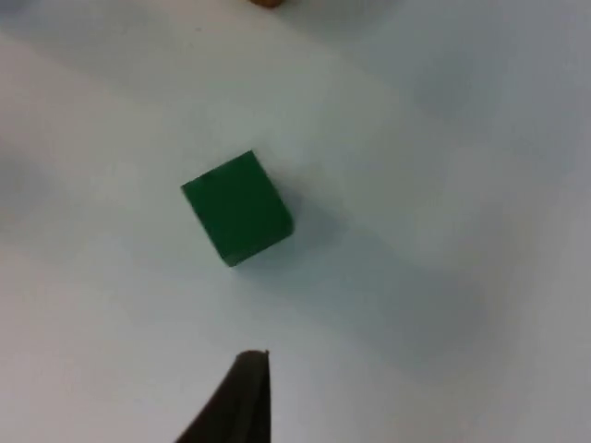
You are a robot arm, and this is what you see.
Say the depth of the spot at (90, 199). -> Around 14.9 inches.
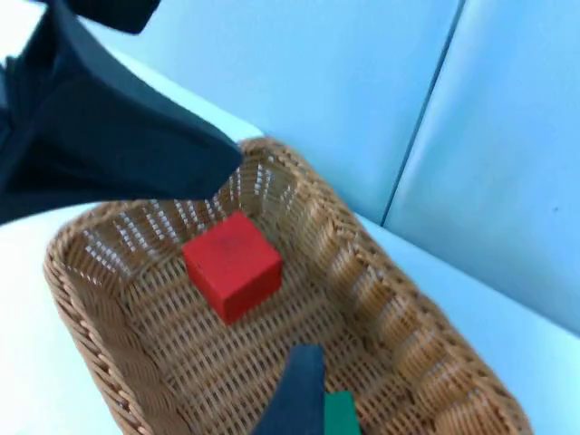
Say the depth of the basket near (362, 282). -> Around 15.1 inches.
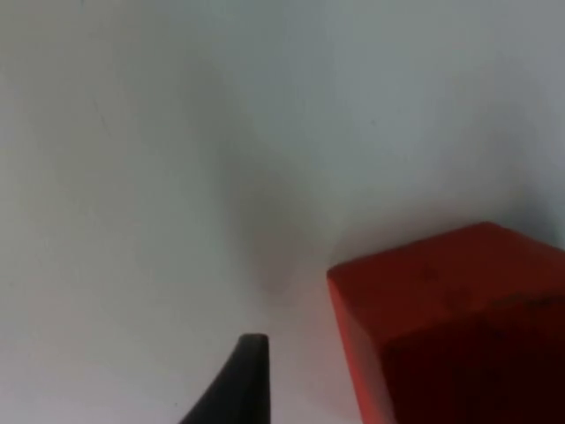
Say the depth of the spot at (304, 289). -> Around 5.5 inches.
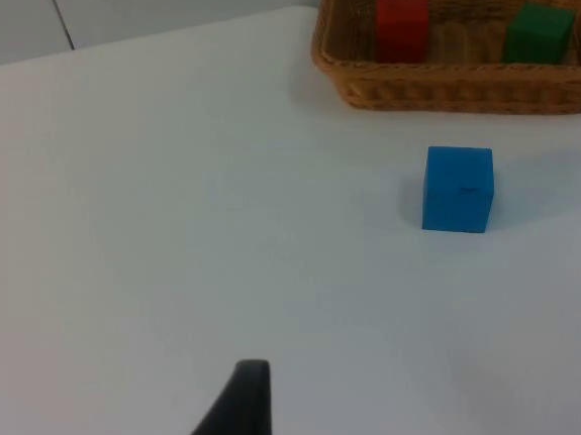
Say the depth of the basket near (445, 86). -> Around 21.9 inches.
